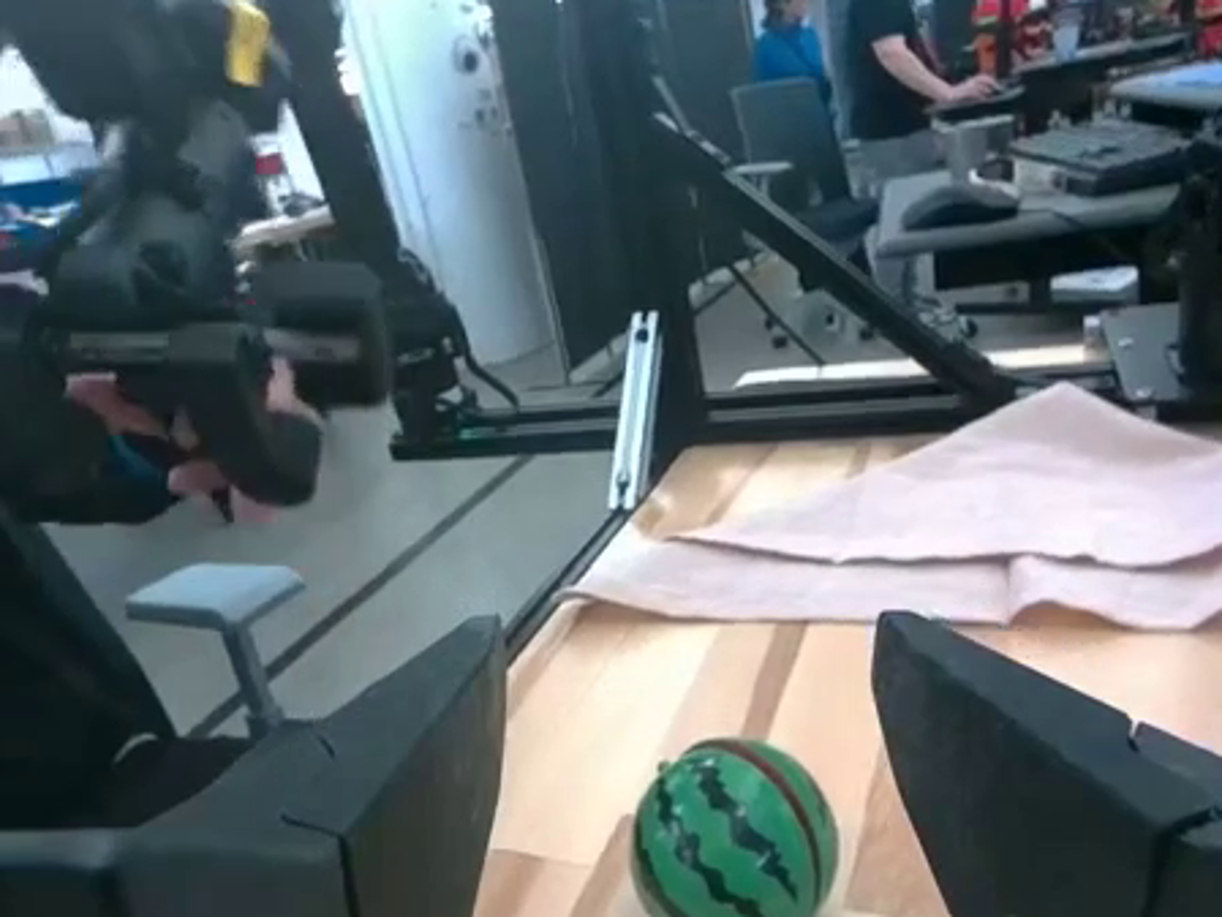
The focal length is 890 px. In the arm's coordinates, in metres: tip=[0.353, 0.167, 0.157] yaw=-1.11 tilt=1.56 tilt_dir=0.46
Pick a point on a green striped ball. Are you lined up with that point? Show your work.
Green striped ball: at (733, 847)
Going straight down, the gripper lands: below the image
Gap right in the image ≈ 0.006 m
Gap up in the image ≈ 0.097 m
Image right, in the arm's axes = (cos(yaw), sin(yaw)) = (cos(-1.11), sin(-1.11)) = (0.445, -0.896)
Image up, in the arm's axes = (-sin(yaw), cos(yaw)) = (0.896, 0.445)
Move = gap right · image right + gap up · image up = 0.006 · (0.445, -0.896) + 0.097 · (0.896, 0.445) = (0.090, 0.038) m
Goal = tip + move = (0.353, 0.167) + (0.090, 0.038) = (0.443, 0.205) m
Distance to move = √(0.090² + 0.038²) = 0.098 m
Lined up (within 0.02 m)? 0.098 ≥ 0.02, so no
